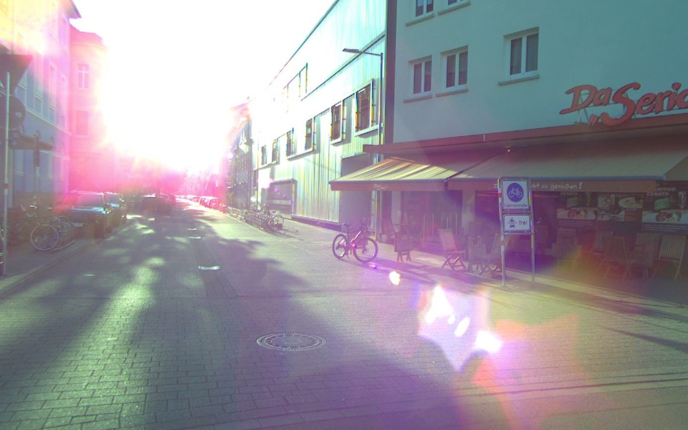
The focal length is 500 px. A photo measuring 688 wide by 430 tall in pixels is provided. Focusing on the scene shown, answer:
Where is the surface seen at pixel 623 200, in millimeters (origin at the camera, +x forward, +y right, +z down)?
(13210, 7011, -351)

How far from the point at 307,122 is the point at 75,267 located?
76.0ft

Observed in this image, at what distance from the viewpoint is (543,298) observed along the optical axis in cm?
878

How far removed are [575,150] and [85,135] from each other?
35.8 metres

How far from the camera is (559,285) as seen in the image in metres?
10.1

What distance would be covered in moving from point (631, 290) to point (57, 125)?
27808 mm

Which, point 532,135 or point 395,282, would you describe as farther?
point 532,135

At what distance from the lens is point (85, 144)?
3747cm

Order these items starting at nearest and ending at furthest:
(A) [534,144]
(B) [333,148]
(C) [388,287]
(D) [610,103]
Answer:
(C) [388,287] < (D) [610,103] < (A) [534,144] < (B) [333,148]

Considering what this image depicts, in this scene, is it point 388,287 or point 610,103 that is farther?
point 610,103

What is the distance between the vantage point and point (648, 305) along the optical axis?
27.8ft

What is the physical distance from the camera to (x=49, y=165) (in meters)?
26.3

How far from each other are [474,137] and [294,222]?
59.4 feet

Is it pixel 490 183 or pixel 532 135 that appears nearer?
pixel 490 183

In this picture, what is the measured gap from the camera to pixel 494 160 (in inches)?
557

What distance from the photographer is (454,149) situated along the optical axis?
17.3 metres

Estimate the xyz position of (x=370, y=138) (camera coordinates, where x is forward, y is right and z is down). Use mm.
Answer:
(21628, 1097, -3175)

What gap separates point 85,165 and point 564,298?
3846 centimetres

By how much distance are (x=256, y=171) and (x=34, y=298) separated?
1771 inches

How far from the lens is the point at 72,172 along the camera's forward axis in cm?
3233

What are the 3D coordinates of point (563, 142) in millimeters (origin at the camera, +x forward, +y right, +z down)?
(14489, 6079, -1965)

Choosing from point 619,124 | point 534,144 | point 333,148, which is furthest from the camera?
point 333,148

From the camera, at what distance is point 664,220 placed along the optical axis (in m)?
12.6
